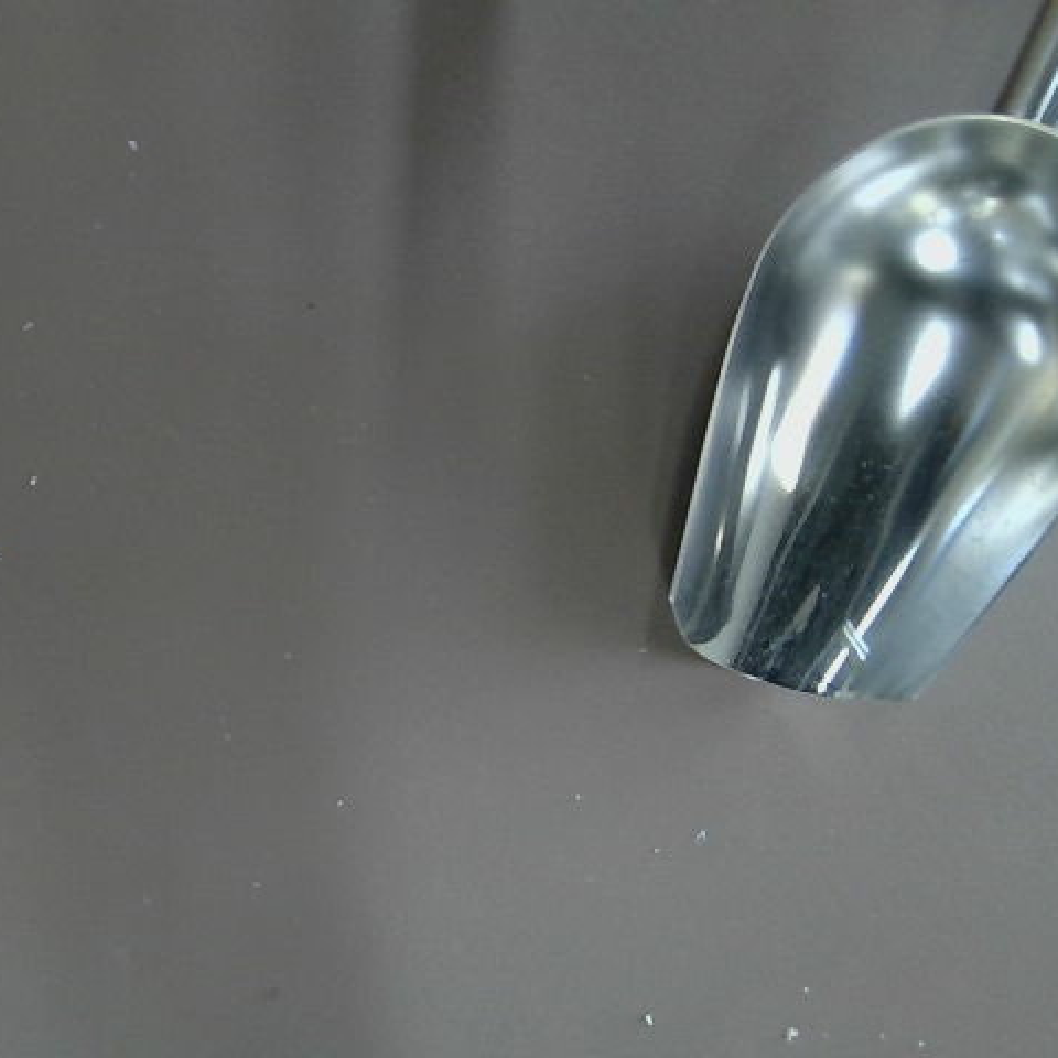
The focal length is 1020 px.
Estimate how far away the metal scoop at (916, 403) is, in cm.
24.2
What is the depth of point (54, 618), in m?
0.284
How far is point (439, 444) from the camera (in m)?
0.279
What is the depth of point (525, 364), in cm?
27.8
